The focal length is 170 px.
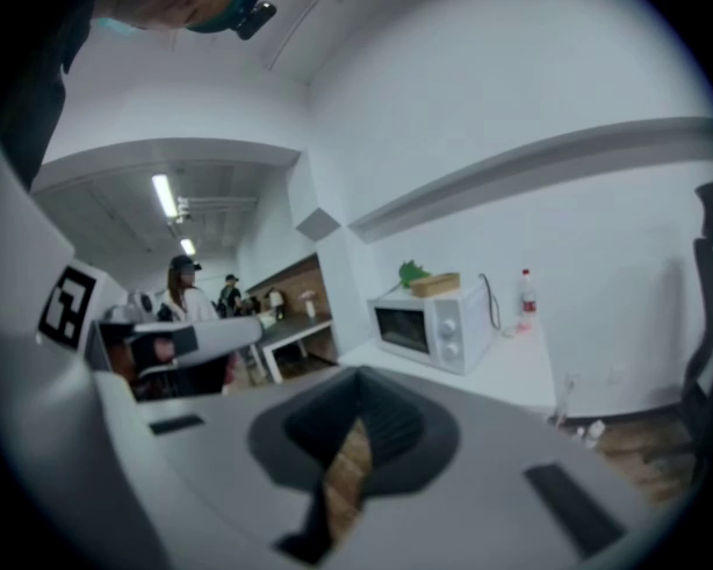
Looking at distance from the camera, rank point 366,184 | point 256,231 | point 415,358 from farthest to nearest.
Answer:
point 256,231 > point 366,184 > point 415,358

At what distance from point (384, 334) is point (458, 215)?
2.349 feet

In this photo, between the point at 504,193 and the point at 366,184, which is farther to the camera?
the point at 366,184

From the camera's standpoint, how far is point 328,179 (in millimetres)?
1141

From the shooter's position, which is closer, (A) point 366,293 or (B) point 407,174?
(B) point 407,174

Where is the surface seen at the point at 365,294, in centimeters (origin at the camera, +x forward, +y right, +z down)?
(124.4, 6.3, 6.7)

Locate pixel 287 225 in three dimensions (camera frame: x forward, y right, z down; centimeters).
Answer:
(201.3, -85.6, -73.2)

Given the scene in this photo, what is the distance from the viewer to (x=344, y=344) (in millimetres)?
1498

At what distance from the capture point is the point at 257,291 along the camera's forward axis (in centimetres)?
442.5

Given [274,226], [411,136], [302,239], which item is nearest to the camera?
[411,136]

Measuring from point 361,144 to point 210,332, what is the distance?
49.58 inches

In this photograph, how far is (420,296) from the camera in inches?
20.99

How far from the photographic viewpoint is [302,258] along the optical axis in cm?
187.3

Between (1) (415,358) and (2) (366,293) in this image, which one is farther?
(2) (366,293)

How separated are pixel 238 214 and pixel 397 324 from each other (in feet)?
14.62

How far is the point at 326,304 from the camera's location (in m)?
1.97

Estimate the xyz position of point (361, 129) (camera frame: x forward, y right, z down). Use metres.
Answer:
(0.904, 0.031, -1.008)

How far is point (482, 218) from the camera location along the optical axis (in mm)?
718

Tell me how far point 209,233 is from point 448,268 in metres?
5.68

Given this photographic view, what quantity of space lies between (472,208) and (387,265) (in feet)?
2.13

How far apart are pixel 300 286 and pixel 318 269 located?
614 mm

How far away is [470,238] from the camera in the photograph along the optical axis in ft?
2.57

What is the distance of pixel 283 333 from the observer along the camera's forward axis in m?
1.62
